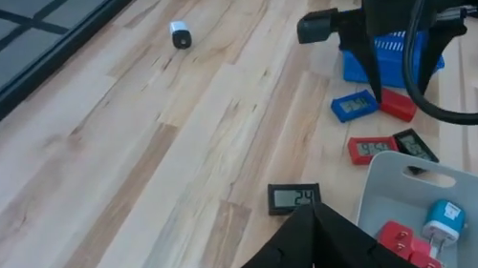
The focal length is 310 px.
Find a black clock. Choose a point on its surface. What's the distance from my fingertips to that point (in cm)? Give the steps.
Where the fingertips would meet: at (314, 217), depth ≈ 11.0 cm
Black clock: at (289, 196), depth ≈ 37.0 cm
Forward = object depth - fingertip depth = 37.0 - 11.0 = 26.0 cm
Right of the fingertips ≈ -0.6 cm
Down from the fingertips ≈ 2.1 cm
Total distance = √(forward² + right² + down²) = √(26.0² + (-0.6)² + 2.1²) = 26.1 cm
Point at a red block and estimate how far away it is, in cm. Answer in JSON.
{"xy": [397, 106], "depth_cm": 46.3}
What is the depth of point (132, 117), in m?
0.433
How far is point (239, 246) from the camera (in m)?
0.345
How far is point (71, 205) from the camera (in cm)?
35.5
